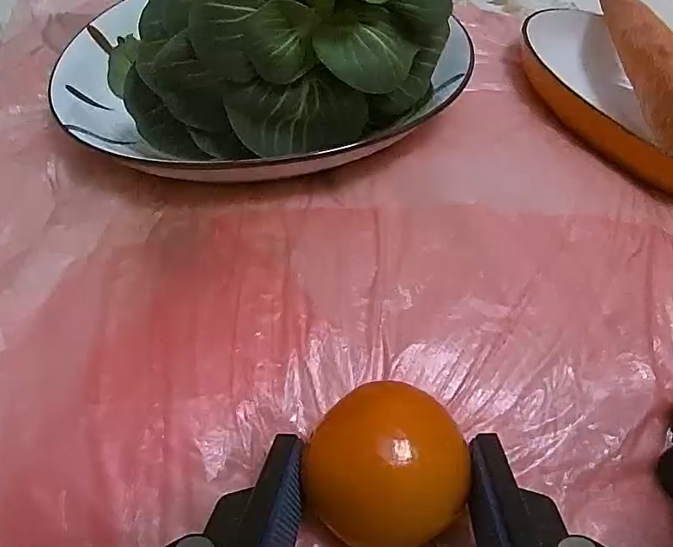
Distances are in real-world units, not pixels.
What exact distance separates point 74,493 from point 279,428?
0.055 meters

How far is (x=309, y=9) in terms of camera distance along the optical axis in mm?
163

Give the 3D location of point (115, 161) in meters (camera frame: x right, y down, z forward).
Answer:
(-0.077, -0.040, 0.170)

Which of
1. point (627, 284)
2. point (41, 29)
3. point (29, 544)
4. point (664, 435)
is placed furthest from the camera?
point (41, 29)

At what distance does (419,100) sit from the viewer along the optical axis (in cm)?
19.4

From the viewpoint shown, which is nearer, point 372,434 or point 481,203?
point 372,434

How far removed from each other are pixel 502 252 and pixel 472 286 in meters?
0.020

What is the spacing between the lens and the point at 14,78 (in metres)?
0.224

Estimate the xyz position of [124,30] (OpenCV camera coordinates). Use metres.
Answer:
(-0.114, -0.130, 0.244)

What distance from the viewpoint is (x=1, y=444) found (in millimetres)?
112

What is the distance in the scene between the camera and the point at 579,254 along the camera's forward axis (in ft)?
0.573

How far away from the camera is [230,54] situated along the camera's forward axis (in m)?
0.164

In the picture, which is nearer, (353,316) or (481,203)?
(353,316)

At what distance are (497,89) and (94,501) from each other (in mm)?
240

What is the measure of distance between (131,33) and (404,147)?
0.537ft

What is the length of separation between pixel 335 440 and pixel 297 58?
0.127m

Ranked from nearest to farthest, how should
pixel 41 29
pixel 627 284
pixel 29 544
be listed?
pixel 29 544 < pixel 627 284 < pixel 41 29

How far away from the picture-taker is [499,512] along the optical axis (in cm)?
8.6

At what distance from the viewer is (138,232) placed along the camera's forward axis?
0.544ft

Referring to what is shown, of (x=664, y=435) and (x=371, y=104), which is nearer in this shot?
(x=664, y=435)

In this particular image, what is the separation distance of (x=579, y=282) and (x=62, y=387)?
0.537 feet

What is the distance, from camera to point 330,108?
183 mm

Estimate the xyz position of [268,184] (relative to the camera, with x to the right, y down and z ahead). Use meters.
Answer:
(-0.024, -0.031, 0.182)
